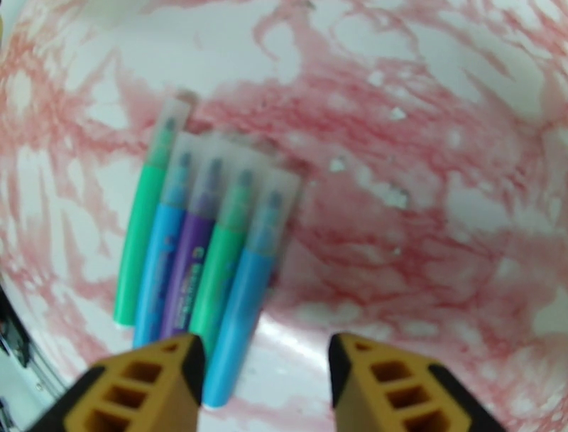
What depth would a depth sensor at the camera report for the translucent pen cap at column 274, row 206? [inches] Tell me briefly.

About 4.9 in.

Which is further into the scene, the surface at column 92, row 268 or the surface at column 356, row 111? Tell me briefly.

I'd go with the surface at column 92, row 268.

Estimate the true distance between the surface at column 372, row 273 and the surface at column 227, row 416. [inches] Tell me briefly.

Roughly 4.8 in in a straight line.

